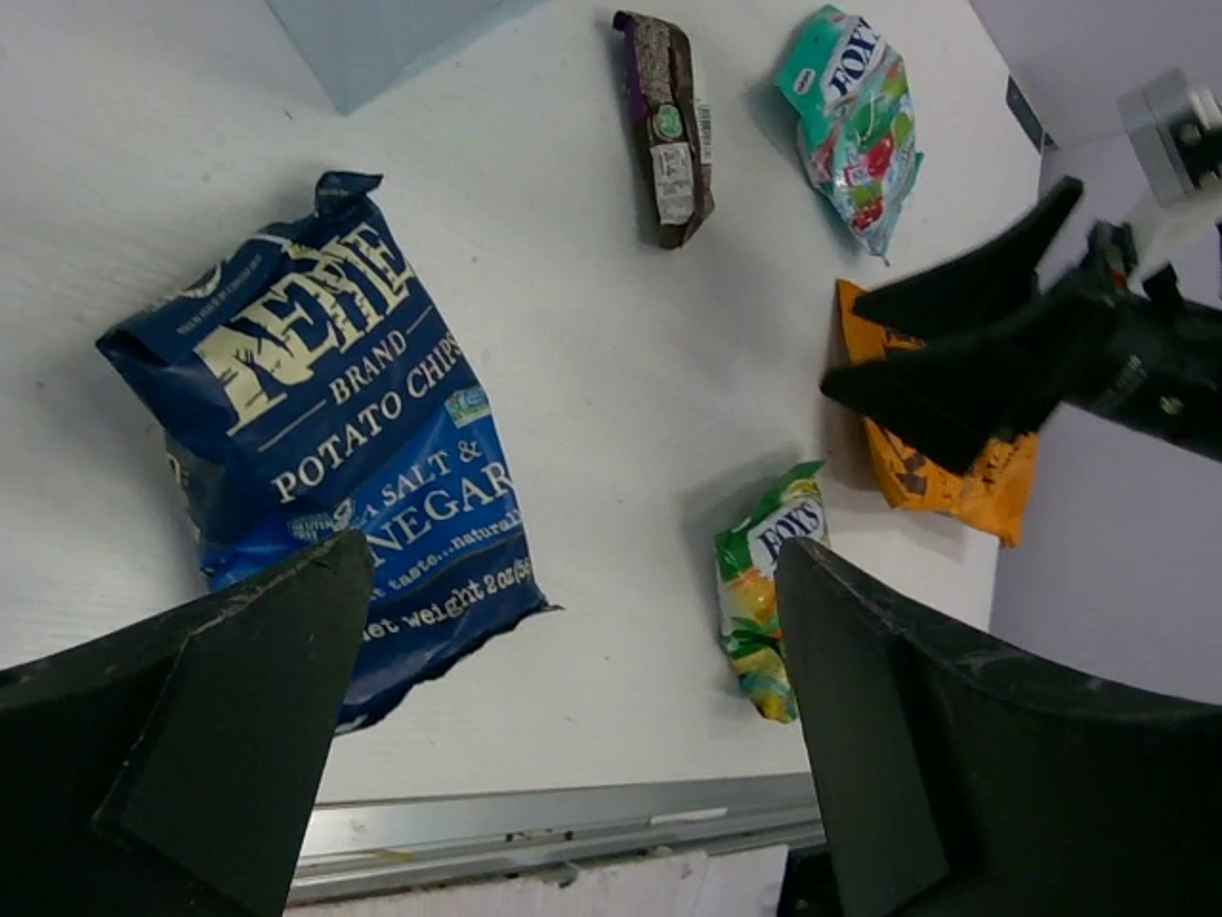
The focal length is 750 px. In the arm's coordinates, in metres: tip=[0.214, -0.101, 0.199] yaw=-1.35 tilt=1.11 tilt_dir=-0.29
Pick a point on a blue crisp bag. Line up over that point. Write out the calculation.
Blue crisp bag: at (325, 440)
Spot straight below the gripper: (292, 517)
Error right in the picture ≈ 0.007 m
Error up in the picture ≈ 0.026 m
Picture right, in the arm's axes = (cos(yaw), sin(yaw)) = (cos(-1.35), sin(-1.35)) = (0.219, -0.976)
Picture up, in the arm's axes = (-sin(yaw), cos(yaw)) = (0.976, 0.219)
Move = error right × picture right + error up × picture up = 0.007 × (0.219, -0.976) + 0.026 × (0.976, 0.219) = (0.027, -0.001) m
New position = tip + move = (0.214, -0.101) + (0.027, -0.001) = (0.241, -0.102) m
Length of the move = √(0.027² + (-0.001)²) = 0.027 m
Lined up to begin with (within 0.02 m)? 0.027 ≥ 0.02, so no
